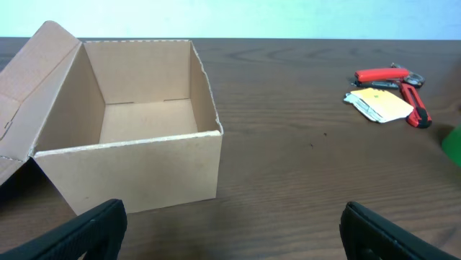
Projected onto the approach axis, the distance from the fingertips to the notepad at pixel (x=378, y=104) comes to 311 mm.
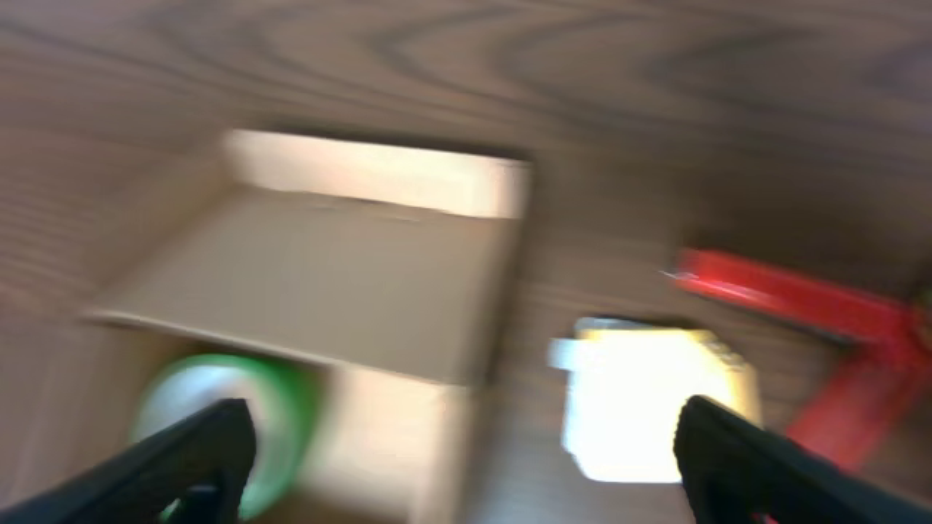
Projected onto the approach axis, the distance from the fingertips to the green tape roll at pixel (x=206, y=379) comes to 150 mm.
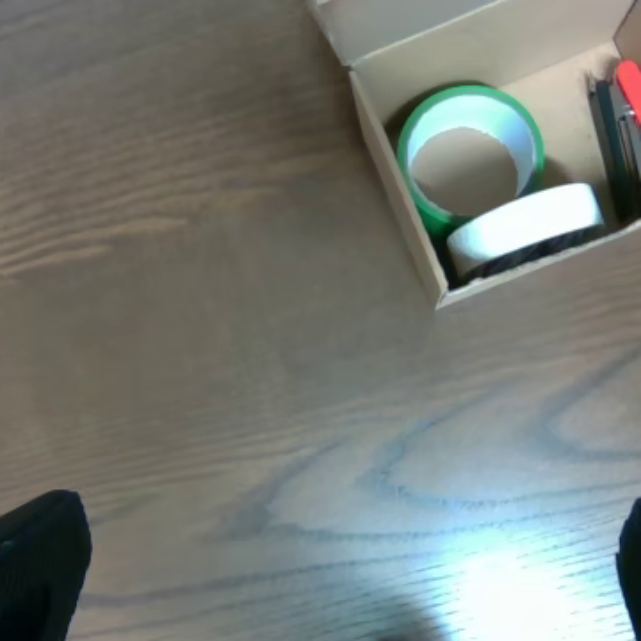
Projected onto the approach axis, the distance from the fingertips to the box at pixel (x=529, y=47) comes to 338 mm.
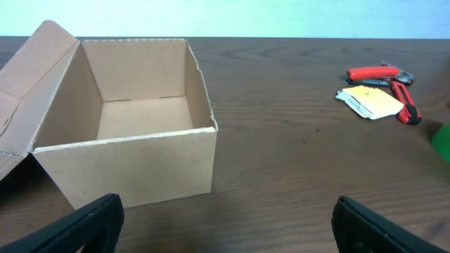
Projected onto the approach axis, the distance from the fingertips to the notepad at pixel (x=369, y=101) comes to 311 mm.
